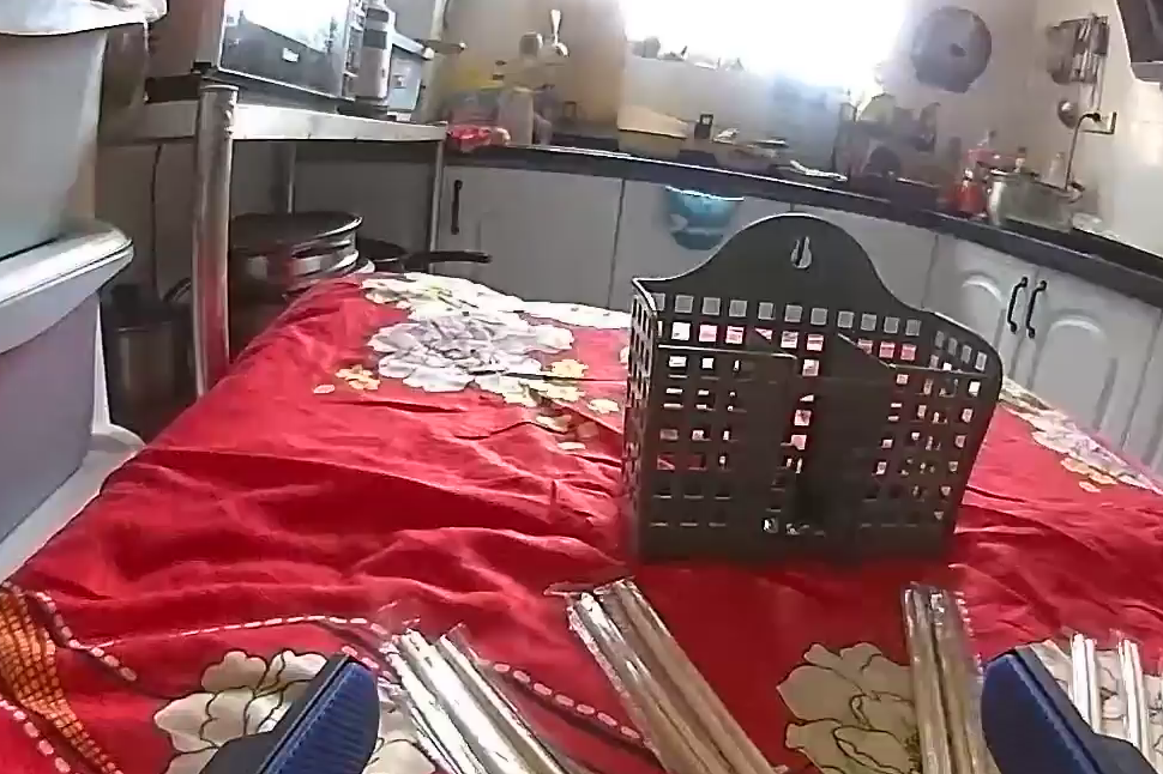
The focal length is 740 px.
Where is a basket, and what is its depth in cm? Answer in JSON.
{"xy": [806, 413], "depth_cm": 33.8}
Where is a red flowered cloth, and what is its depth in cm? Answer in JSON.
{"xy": [414, 446], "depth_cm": 41.0}
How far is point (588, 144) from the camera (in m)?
1.938
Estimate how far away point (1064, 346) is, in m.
1.300
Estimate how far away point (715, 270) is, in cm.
36.2
